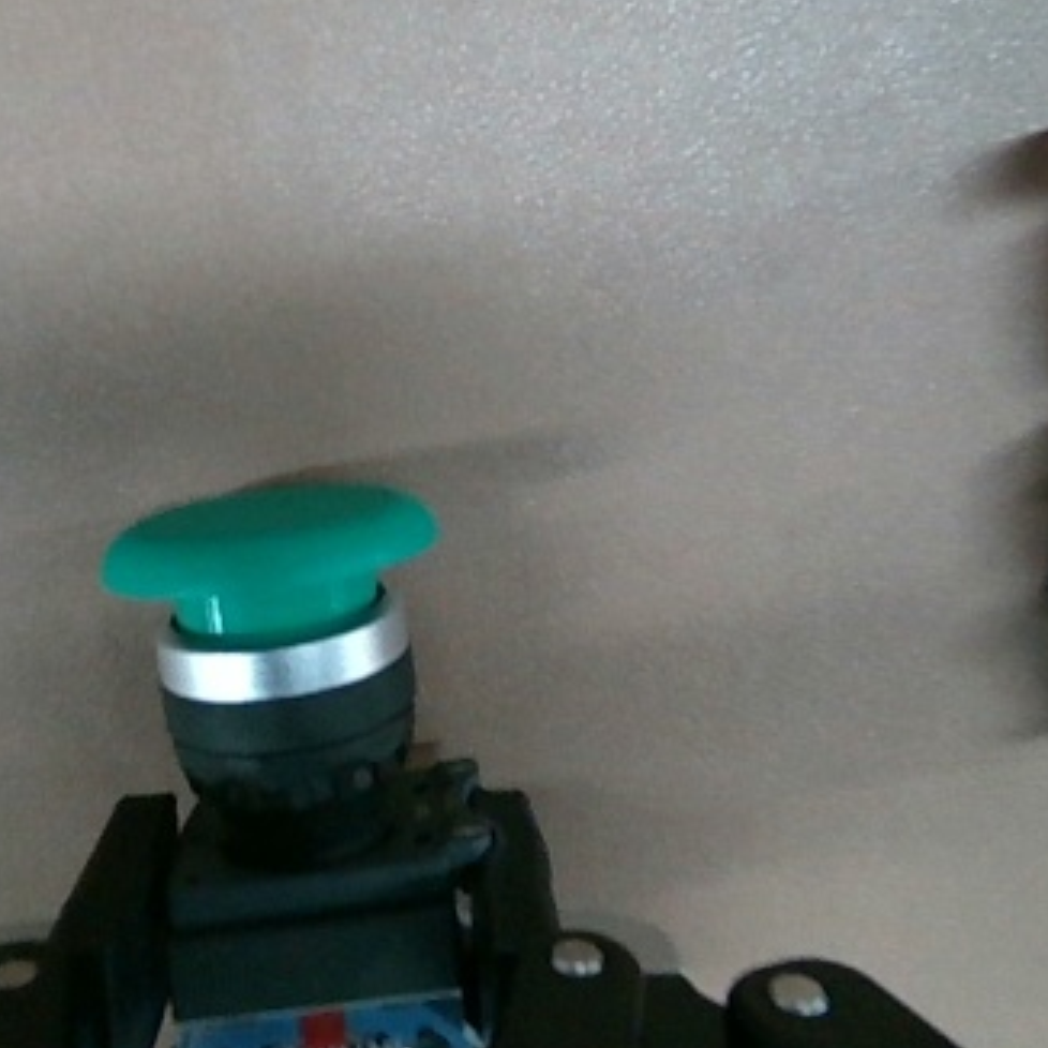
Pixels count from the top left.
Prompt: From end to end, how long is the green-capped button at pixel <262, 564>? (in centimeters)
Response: Approx. 3.6 centimeters

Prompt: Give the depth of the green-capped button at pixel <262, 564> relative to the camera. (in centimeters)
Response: Approx. 13.4 centimeters

